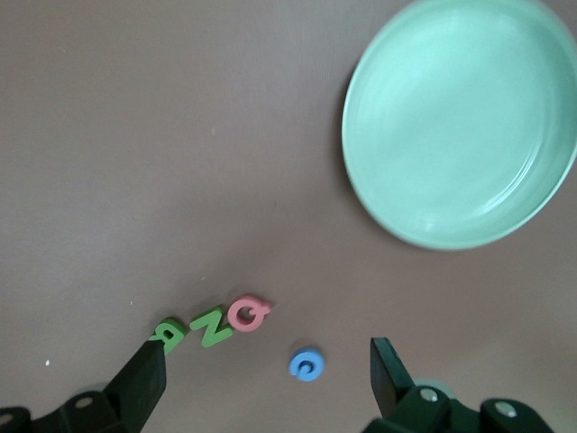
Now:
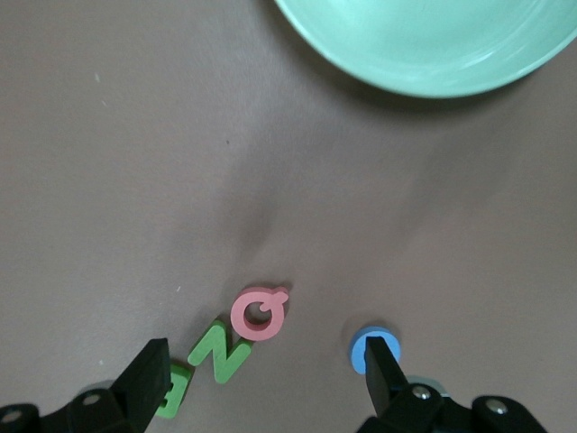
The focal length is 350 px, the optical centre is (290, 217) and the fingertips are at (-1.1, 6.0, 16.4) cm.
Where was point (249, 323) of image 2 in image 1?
[238, 317]
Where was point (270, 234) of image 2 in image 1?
[275, 269]
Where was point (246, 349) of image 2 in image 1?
[229, 332]
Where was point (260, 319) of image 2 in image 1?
[245, 317]
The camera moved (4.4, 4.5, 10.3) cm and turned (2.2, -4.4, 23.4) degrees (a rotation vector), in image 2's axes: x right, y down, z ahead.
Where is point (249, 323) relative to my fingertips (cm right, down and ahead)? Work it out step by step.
In image 1: (238, 317)
Lens distortion: small
Without the rotation = (238, 317) rotated by (-2.2, 4.4, -23.4) degrees = (311, 338)
Shift in x = 311 − 249 = 62 px
Pixels from centre = 311 − 290 = 21 px
Depth = (focal length × move right − pixels from centre × move ahead) ÷ shift = (350 × 4.4 − 21 × 10.3) ÷ 62 = (1540 − 216.3) ÷ 62 = 1323.7 ÷ 62 = 21.4 cm
Right of the camera = (x − centre x) × depth ÷ focal length = (249 − 290) × 21.4 ÷ 350 = -2.5 cm
Down from the camera = (y − centre y) × depth ÷ focal length = (323 − 217) × 21.4 ÷ 350 = 6.5 cm
Offset = (right, down, depth) − fingertips = (-2.5, 6.5, 21.4) − (-1.1, 6.0, 16.4) = (-1.4, 0.5, 5.0) cm
Would closing now pinch that exact spot? no
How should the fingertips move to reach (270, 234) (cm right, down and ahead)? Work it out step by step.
In image 1: (275, 269)
Lens distortion: small
Without the rotation = (275, 269) rotated by (-2.2, 4.4, -23.4) degrees = (326, 279)
Shift in x = 326 − 270 = 56 px
Pixels from centre = 326 − 290 = 36 px
Depth = (focal length × move right − pixels from centre × move ahead) ÷ shift = (350 × 4.4 − 36 × 10.3) ÷ 56 = (1540 − 370.8) ÷ 56 = 1169.2 ÷ 56 = 20.9 cm
Right of the camera = (x − centre x) × depth ÷ focal length = (270 − 290) × 20.9 ÷ 350 = -1.2 cm
Down from the camera = (y − centre y) × depth ÷ focal length = (234 − 217) × 20.9 ÷ 350 = 1.0 cm
Offset = (right, down, depth) − fingertips = (-1.2, 1.0, 20.9) − (-1.1, 6.0, 16.4) = (-0.1, -5.0, 4.5) cm
Would closing now pinch that exact spot? no
